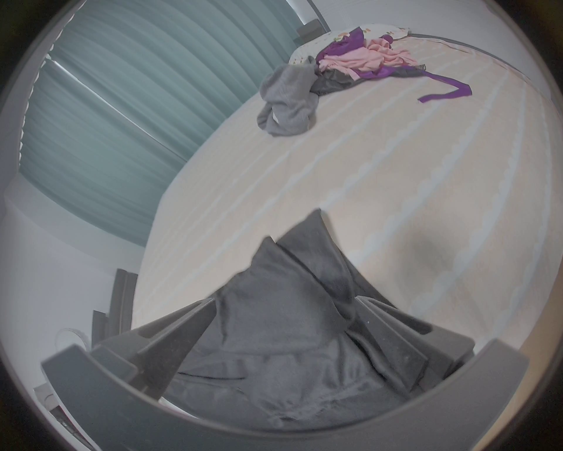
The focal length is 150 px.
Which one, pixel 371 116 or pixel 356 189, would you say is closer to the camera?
pixel 356 189

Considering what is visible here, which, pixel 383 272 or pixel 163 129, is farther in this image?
pixel 163 129

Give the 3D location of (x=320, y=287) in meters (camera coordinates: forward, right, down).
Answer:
(0.142, 0.039, 0.061)

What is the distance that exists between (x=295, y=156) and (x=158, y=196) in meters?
1.92

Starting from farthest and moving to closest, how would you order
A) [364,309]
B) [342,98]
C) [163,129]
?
1. [163,129]
2. [342,98]
3. [364,309]

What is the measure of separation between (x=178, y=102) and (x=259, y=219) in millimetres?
1502

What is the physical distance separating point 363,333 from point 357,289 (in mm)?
41

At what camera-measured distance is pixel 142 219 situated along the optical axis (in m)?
1.61

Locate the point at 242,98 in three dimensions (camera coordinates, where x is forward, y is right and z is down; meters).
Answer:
(1.090, -0.342, -1.130)

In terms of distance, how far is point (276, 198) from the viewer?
25.0cm

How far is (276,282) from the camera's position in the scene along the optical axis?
174 mm

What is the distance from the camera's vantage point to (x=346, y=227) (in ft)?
0.55

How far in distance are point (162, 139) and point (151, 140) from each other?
0.403 feet

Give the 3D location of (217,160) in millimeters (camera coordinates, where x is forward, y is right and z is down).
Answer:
(551, -256, -258)

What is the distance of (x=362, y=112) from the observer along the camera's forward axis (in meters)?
0.22

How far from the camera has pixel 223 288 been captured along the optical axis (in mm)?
211

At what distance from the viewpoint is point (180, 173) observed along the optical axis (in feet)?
3.54

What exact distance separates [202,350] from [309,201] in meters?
0.30

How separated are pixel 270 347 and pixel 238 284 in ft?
0.31

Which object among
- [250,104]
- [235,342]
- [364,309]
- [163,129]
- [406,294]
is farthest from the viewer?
[163,129]

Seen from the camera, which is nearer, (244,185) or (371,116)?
(371,116)

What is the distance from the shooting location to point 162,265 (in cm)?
46.6

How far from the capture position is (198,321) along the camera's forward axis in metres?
0.07
